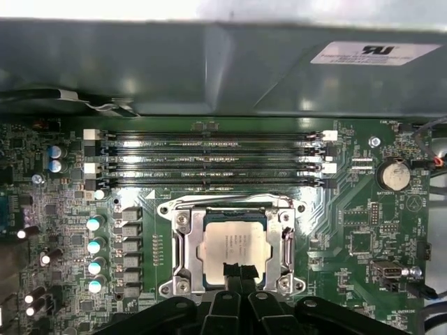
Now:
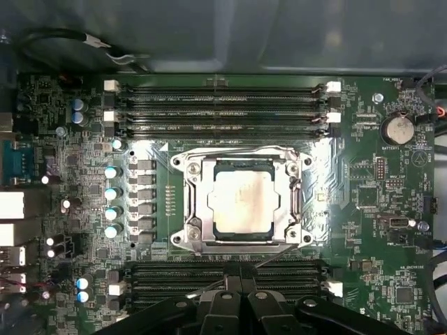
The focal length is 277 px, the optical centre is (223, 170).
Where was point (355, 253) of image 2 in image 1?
[348, 299]
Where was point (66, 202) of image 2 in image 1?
[45, 258]
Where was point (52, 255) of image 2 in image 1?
[31, 313]
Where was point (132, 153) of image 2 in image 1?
[116, 201]
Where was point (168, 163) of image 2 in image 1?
[155, 212]
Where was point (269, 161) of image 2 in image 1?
[262, 210]
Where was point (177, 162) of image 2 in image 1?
[165, 210]
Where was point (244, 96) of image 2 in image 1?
[235, 142]
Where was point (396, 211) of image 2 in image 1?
[389, 257]
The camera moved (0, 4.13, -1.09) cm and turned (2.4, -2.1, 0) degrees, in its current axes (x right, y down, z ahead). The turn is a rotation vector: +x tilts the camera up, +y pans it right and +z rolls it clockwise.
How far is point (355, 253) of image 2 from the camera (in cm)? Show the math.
Match in image 1: (348, 299)
Lens distortion: small
Corrected for the turn = (348, 299) rotated by (-2.4, 2.1, 0) degrees = (363, 316)
Shift in y = 316 - 253 = 63 px
Pixels from centre = 316 - 170 = 146 px
Depth = (focal length * move down - pixels from centre * move ahead) / shift = (277 * 4.13 - 146 * (-1.09)) / 63 = (1144.01 - (-159.14)) / 63 = 1303.15 / 63 = 20.7 cm
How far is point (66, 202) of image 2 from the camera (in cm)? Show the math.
Match in image 1: (45, 258)
Lens distortion: small
Corrected for the turn = (45, 258) rotated by (-2.4, 2.1, 0) degrees = (57, 269)
Shift in y = 269 - 202 = 67 px
Pixels from centre = 269 - 170 = 99 px
Depth = (focal length * move down - pixels from centre * move ahead) / shift = (277 * 4.13 - 99 * (-1.09)) / 67 = (1144.01 - (-107.91)) / 67 = 1251.92 / 67 = 18.7 cm
